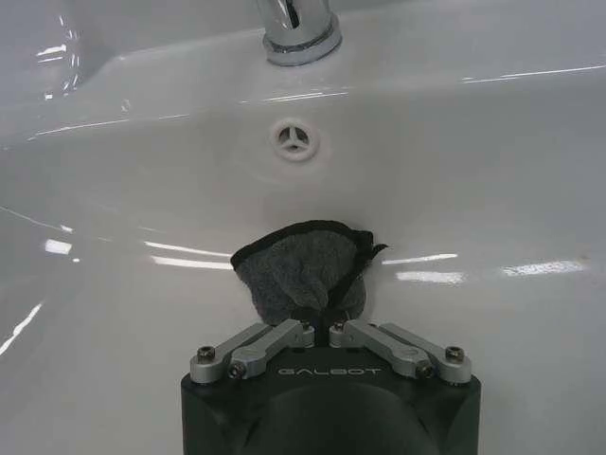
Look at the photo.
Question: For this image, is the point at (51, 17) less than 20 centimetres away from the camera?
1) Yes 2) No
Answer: 2

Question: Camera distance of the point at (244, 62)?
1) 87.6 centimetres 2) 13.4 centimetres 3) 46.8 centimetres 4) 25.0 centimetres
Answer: 4

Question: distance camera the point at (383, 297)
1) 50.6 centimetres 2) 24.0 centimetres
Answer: 2

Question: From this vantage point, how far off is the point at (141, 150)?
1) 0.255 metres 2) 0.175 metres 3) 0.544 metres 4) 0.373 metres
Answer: 1

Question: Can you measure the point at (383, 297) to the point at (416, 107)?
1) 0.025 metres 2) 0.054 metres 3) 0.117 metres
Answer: 3

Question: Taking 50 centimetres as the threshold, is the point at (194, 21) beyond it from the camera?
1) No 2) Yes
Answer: 1

